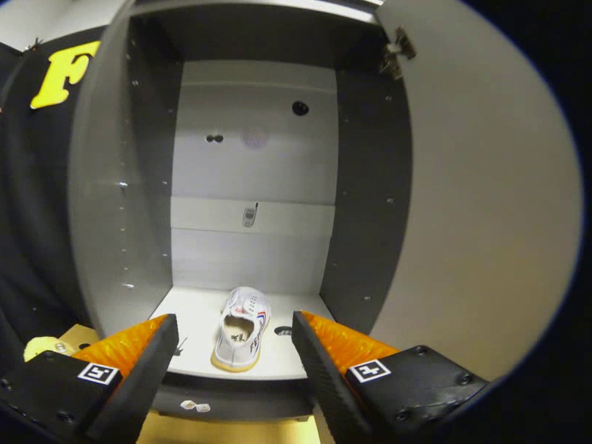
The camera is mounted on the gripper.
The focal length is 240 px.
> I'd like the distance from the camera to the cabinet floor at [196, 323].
Somewhere near 0.347 m.
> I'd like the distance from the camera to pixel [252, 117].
Somewhere near 0.429 m.
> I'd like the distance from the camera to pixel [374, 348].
Somewhere near 0.100 m.
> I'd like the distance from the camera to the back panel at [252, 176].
Somewhere near 0.456 m.
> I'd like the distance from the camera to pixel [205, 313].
Somewhere near 0.383 m.
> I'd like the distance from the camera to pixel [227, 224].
Somewhere near 0.467 m.
